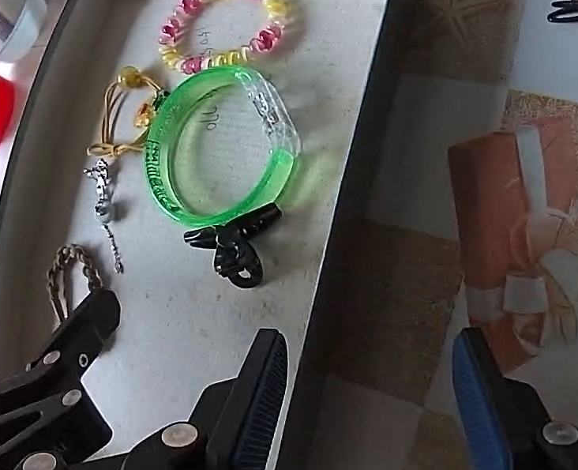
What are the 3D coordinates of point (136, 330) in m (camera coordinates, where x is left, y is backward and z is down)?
(0.079, -0.236, 0.048)

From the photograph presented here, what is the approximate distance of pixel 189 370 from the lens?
0.722ft

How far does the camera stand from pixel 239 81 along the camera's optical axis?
8.82 inches

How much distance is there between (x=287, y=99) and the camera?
0.215 meters

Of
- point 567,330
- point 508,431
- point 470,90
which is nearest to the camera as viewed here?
point 508,431

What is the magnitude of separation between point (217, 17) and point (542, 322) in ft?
0.705

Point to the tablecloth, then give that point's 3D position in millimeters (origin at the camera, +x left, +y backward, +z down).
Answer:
(546,219), at (-96, -163, -5)

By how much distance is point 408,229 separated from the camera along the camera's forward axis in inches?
7.39

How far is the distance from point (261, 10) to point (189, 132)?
0.235 feet

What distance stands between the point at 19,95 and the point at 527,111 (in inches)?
62.03

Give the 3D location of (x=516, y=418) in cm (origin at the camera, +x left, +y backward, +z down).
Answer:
(-3.9, -7.4, 3.3)

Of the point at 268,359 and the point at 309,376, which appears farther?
the point at 309,376

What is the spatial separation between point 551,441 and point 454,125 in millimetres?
145

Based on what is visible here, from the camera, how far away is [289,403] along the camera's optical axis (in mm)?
163

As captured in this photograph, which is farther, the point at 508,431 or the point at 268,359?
the point at 268,359

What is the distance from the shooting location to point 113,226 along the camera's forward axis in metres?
0.250

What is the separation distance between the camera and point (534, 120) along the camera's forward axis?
0.169m

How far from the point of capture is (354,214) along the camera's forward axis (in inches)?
7.34
